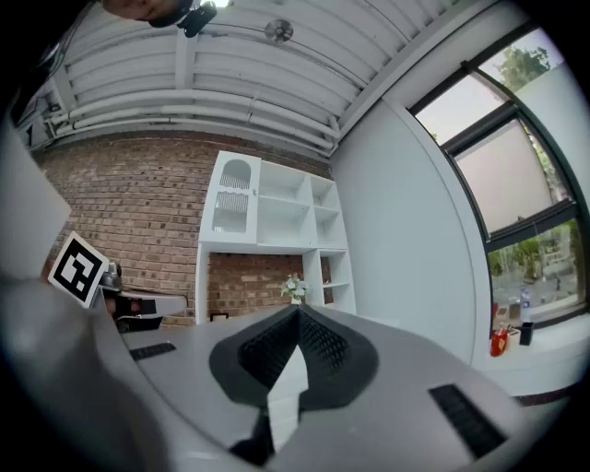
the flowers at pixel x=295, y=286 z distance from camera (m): 0.817
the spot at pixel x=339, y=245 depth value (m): 1.018
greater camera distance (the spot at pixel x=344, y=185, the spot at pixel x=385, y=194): spot at pixel x=344, y=185
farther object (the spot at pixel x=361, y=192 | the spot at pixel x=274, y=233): spot at pixel x=361, y=192
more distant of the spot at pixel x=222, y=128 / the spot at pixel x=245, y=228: spot at pixel x=222, y=128
